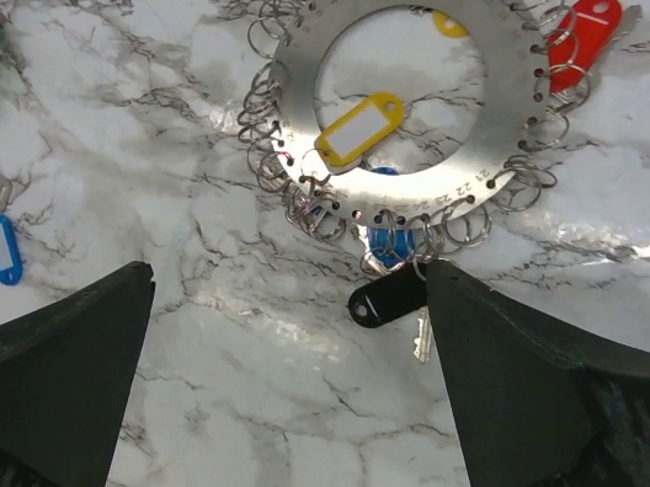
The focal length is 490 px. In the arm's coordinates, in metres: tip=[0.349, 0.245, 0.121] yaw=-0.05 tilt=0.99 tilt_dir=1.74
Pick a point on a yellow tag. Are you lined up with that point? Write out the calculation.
Yellow tag: at (345, 140)
Spot straight below the gripper: (357, 261)
Offset right in the image ≈ -0.003 m
Offset up in the image ≈ 0.062 m
Image right, in the arm's axes = (cos(yaw), sin(yaw)) = (cos(-0.05), sin(-0.05)) = (0.999, -0.050)
Image up, in the arm's axes = (-sin(yaw), cos(yaw)) = (0.050, 0.999)
Move = offset right × image right + offset up × image up = -0.003 × (0.999, -0.050) + 0.062 × (0.050, 0.999) = (0.000, 0.062) m
Goal = tip + move = (0.349, 0.245) + (0.000, 0.062) = (0.349, 0.307) m
Length of the move = √(0.000² + 0.062²) = 0.062 m
Lined up (within 0.02 m)? 0.062 ≥ 0.02, so no
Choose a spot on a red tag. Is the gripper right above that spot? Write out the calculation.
Red tag: at (600, 11)
Spot straight below the gripper: (357, 261)
Offset right in the image ≈ 0.116 m
Offset up in the image ≈ 0.113 m
Image right, in the arm's axes = (cos(yaw), sin(yaw)) = (cos(-0.05), sin(-0.05)) = (0.999, -0.050)
Image up, in the arm's axes = (-sin(yaw), cos(yaw)) = (0.050, 0.999)
Move = offset right × image right + offset up × image up = 0.116 × (0.999, -0.050) + 0.113 × (0.050, 0.999) = (0.122, 0.107) m
Goal = tip + move = (0.349, 0.245) + (0.122, 0.107) = (0.471, 0.352) m
Length of the move = √(0.122² + 0.107²) = 0.162 m
Lined up (within 0.02 m)? 0.162 ≥ 0.02, so no
